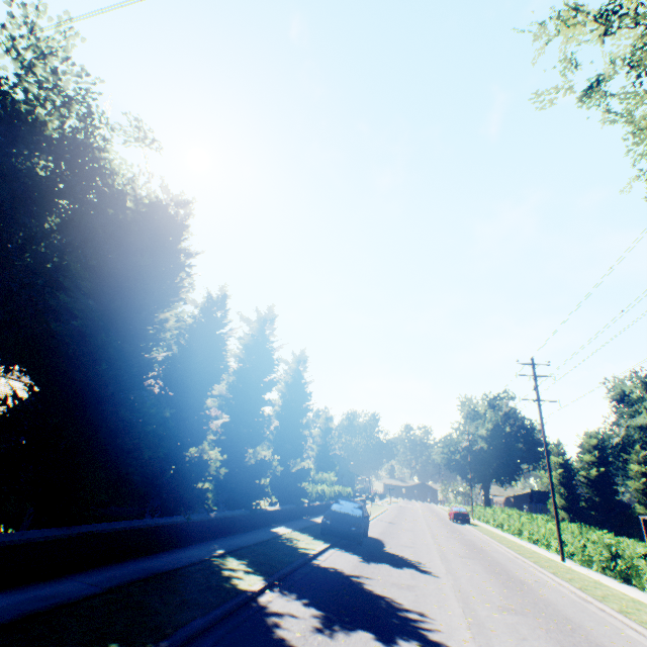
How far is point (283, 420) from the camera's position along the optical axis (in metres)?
21.3

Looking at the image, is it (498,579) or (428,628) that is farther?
(498,579)

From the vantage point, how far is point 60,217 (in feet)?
37.3

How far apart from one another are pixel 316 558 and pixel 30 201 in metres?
13.7

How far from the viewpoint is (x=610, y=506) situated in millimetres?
42719

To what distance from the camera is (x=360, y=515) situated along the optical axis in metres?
15.4

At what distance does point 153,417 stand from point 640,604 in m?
16.5

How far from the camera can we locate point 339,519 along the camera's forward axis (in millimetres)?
14531

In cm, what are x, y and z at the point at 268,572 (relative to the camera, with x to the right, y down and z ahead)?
(-140, 635, 824)

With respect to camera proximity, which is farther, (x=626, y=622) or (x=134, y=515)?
(x=134, y=515)

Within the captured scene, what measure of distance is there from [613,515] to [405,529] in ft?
133

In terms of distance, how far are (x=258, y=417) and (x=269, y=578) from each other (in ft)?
27.6

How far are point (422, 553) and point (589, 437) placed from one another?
48.1 metres

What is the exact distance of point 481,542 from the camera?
2206cm

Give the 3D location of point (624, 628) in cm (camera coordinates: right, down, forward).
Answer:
(781, 791, 840)

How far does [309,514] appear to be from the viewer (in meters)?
21.8

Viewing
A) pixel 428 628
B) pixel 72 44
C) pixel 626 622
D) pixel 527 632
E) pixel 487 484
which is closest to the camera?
pixel 428 628

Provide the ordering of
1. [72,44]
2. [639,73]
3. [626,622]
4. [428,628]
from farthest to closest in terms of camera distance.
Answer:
[639,73] → [72,44] → [626,622] → [428,628]

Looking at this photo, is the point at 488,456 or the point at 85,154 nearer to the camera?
the point at 85,154

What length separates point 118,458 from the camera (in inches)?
305

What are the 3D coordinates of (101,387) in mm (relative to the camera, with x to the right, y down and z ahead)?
(-5442, 1574, 7934)

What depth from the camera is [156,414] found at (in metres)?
8.30

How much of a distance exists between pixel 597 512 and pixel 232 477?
53.4 meters
